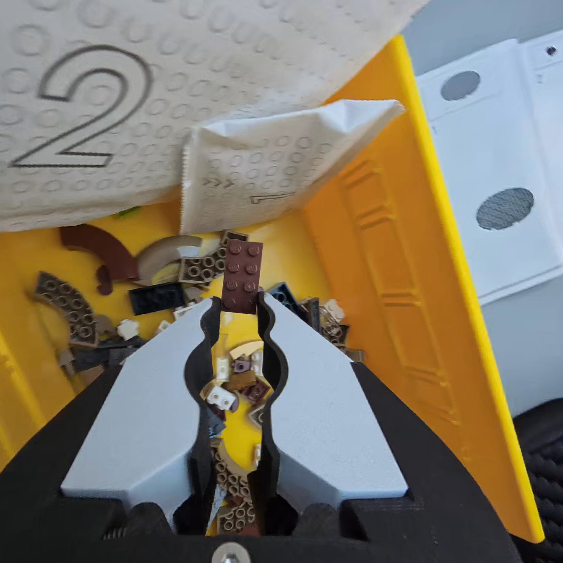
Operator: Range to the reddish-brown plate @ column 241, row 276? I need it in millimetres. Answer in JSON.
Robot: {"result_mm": 149}
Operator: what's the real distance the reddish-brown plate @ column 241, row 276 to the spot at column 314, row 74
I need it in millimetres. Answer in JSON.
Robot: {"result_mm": 77}
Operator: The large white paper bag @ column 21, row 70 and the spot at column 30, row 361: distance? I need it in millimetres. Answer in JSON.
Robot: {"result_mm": 146}
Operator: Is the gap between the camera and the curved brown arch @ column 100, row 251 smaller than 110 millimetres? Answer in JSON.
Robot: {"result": false}
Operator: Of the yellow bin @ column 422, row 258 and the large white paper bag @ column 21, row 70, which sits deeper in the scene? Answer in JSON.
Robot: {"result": "yellow bin"}
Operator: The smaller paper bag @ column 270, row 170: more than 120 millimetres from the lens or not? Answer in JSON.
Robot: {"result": true}
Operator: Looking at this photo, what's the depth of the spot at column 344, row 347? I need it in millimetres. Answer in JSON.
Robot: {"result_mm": 243}
